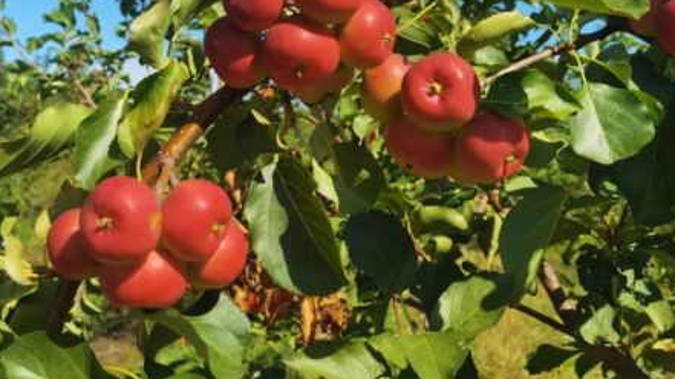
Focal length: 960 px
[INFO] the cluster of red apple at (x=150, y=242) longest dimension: 92 millimetres.
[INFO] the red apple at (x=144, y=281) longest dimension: 39 millimetres.
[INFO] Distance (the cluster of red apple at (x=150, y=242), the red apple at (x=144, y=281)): 23 millimetres.
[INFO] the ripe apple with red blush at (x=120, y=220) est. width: 40 millimetres.
